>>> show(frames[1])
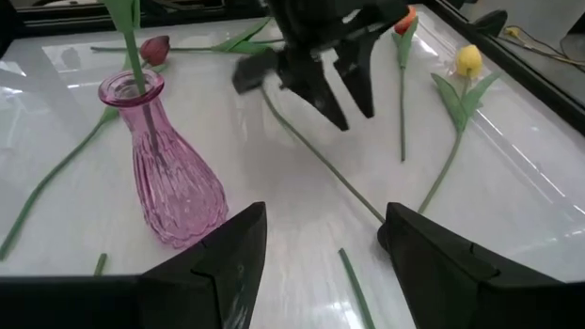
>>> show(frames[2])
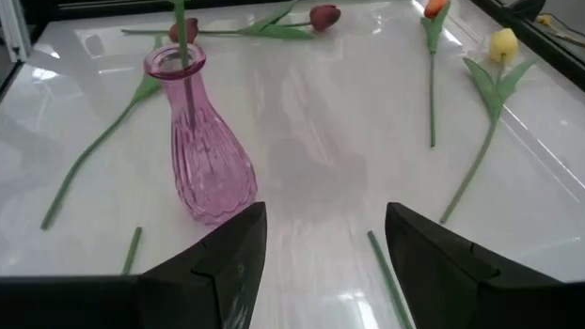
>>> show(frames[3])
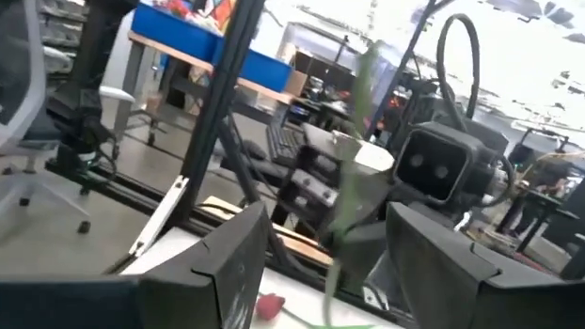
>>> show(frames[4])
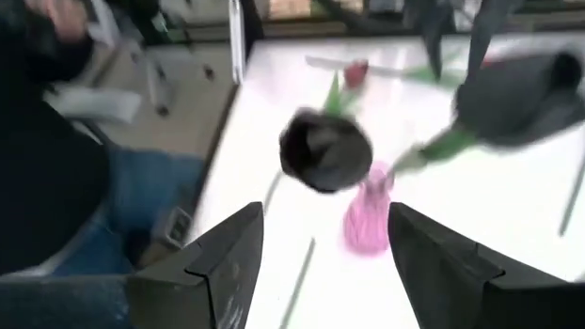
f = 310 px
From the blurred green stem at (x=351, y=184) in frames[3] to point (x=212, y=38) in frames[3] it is 212.7 centimeters.
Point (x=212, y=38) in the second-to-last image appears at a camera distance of 206.6 centimeters.
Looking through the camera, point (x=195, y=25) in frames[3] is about 203.3 centimeters away.
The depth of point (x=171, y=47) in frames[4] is 72.5 centimeters.
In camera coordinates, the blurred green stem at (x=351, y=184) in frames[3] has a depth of 21.3 centimeters.
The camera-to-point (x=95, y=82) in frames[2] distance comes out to 40.8 centimeters.
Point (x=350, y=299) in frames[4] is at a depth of 36.3 centimeters.
